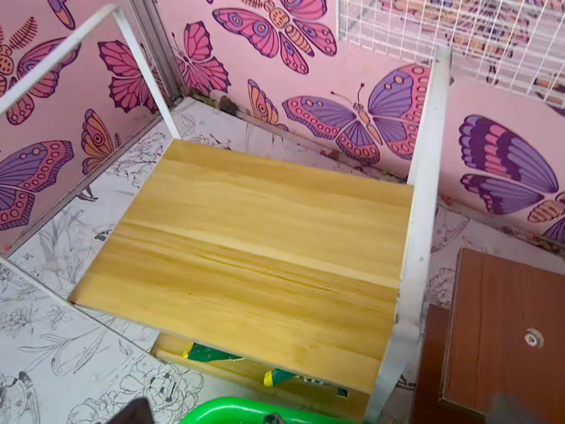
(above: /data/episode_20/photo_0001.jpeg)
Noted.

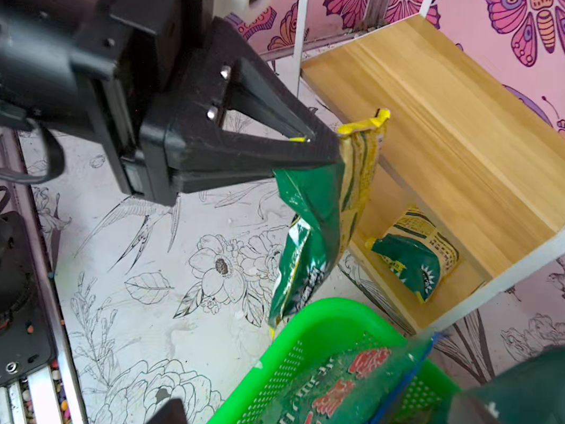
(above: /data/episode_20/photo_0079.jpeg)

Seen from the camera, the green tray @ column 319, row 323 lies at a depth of 15 inches.
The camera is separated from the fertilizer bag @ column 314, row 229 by 7 inches.
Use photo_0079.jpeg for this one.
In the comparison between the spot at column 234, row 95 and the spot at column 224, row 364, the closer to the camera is the spot at column 234, row 95.
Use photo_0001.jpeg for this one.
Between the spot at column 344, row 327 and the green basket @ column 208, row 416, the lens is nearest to the spot at column 344, row 327.
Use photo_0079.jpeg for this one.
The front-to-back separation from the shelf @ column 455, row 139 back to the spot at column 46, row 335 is 3 inches.
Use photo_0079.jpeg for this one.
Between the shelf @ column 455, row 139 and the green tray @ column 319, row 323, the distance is 9 inches.
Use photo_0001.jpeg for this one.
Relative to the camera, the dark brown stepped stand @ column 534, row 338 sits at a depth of 12 inches.
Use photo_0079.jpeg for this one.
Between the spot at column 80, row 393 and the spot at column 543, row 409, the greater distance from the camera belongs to the spot at column 80, row 393.
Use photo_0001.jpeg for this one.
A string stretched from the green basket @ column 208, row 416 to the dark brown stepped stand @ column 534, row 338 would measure 13 inches.
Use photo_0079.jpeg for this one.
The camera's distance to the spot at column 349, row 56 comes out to 16 inches.
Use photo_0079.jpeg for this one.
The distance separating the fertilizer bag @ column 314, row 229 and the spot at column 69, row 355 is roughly 15 inches.
